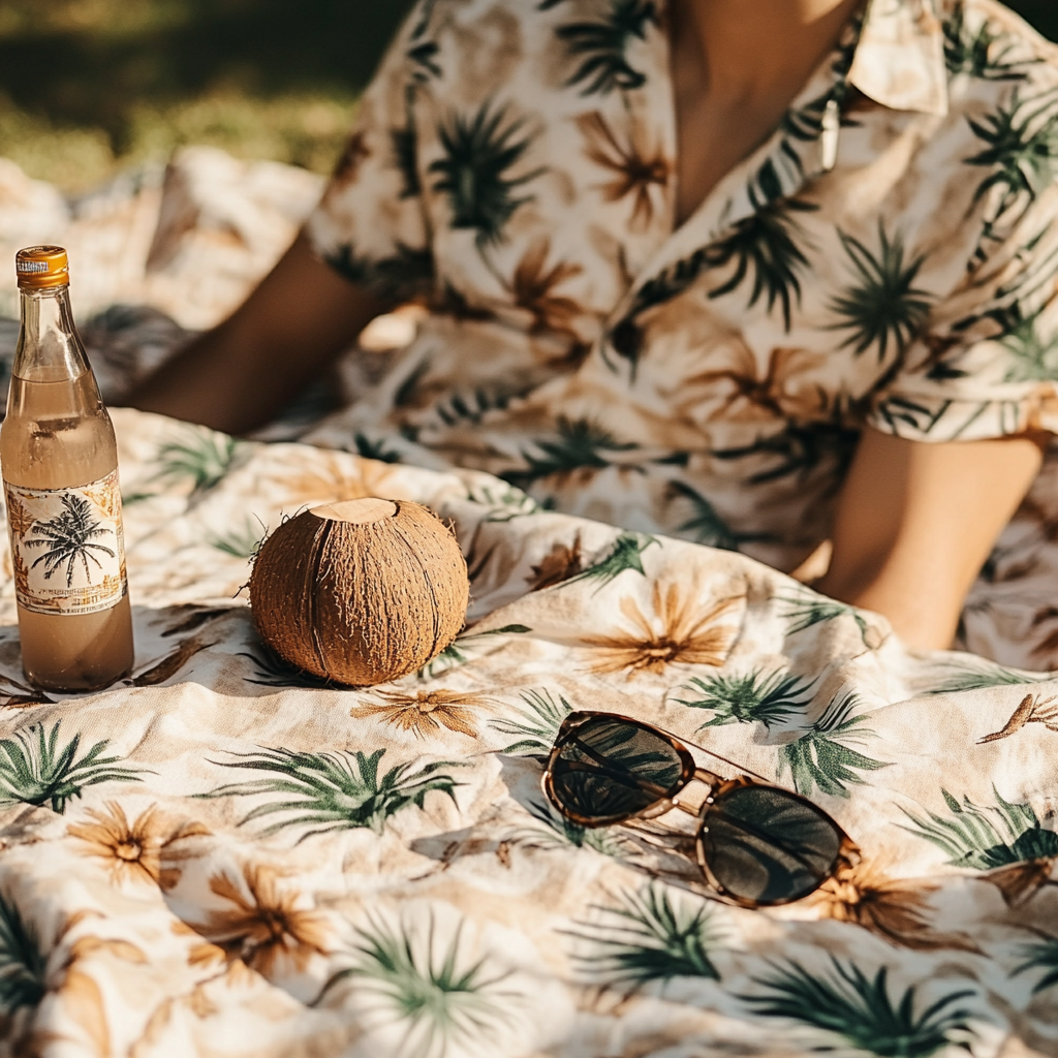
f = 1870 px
the sunglasses at pixel (730,816) end-to-end length = 13.5 cm
approx. length of the tortoiseshell sunglass frame at pixel (701,811) = 14.1 cm
the coconut at pixel (360,589) ↔ the tortoiseshell sunglass frame at pixel (701,811) distance = 18.3 cm
the sunglass lens at pixel (768,844) width (real) = 5.7 cm
lens-to-sunglass lens at pixel (768,844) distance = 79.7 cm
